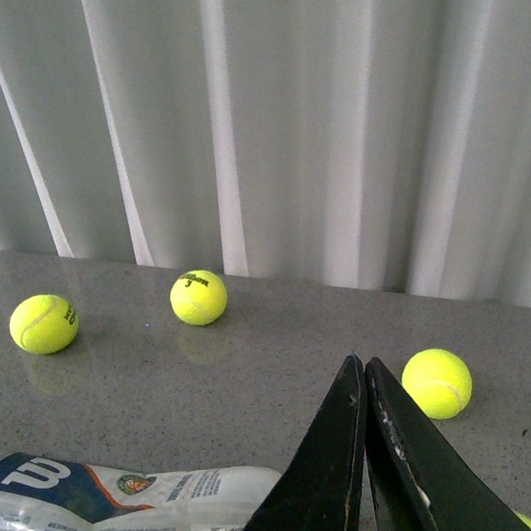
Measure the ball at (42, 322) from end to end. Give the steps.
Real size ≈ 6.8 cm
Edge pixels: (30, 297), (57, 351)
Size in the image = sqrt((57 - 30)^2 + (351 - 297)^2) = 60 px
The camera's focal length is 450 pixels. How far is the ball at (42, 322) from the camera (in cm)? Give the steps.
Distance from the camera = focal length * real size / size in the image = 450 * 6.8 / 60 = 51.0 cm
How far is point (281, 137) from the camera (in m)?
0.573
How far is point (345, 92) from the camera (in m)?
0.515
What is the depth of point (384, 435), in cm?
7.6
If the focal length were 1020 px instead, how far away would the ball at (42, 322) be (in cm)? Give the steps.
Distance from the camera = focal length * real size / size in the image = 1020 * 6.8 / 60 = 115.6 cm
